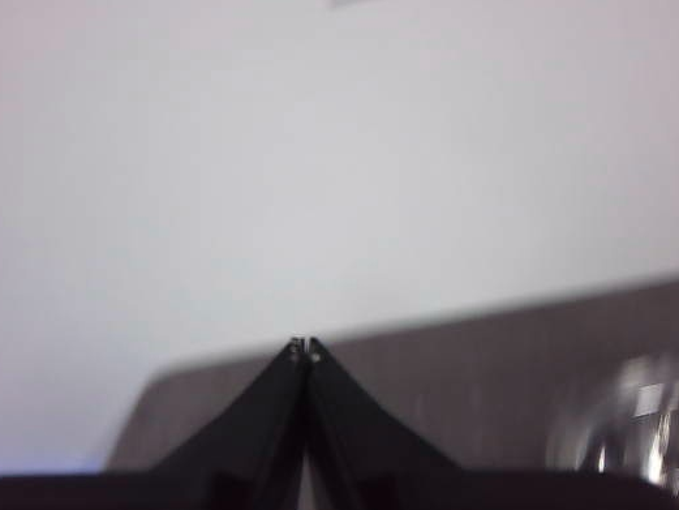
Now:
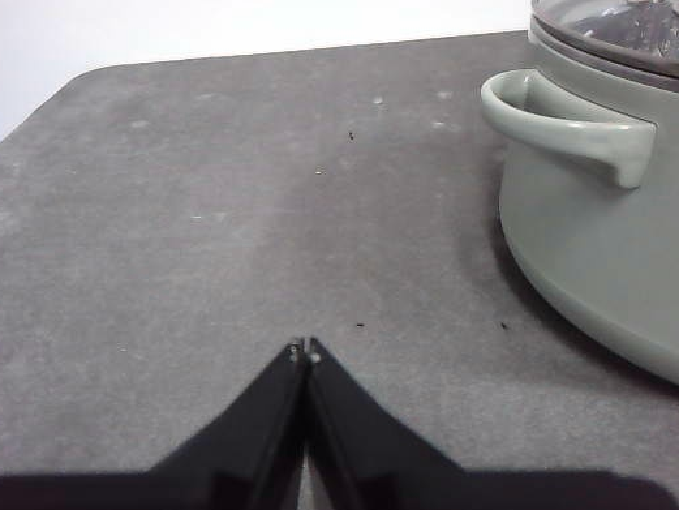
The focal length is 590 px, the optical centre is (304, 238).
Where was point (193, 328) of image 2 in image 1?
out of view
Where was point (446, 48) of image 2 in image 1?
[463, 328]
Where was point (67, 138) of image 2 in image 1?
hidden
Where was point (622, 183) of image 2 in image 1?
out of view
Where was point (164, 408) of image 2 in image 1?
out of view
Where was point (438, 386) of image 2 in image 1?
out of view
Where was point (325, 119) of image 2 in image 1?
hidden
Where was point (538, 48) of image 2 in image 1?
out of view
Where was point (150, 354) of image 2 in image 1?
out of view
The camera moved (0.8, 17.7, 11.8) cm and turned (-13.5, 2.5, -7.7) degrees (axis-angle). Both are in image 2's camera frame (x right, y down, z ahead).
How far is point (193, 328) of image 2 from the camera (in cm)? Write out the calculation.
Same point in image 1: out of view, so can't triangulate
Estimated depth ≈ 32.1 cm
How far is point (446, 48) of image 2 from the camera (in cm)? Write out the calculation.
Same point in image 1: (463, 328)
Lens distortion: small
Without the rotation = (463, 328) rotated by (13.5, -2.5, 7.7) degrees = (430, 207)
Parallax in y = 207 - 48 = 159 px
Pixels from centre = 207 - 238 = -31 px
Depth = (focal length × move down - pixels from centre × move ahead) / parallax = (590 × 17.7 - (-31) × 11.8) / 159 = (10443 - (-365.8)) / 159 = 10808.8 / 159 = 68.0 cm
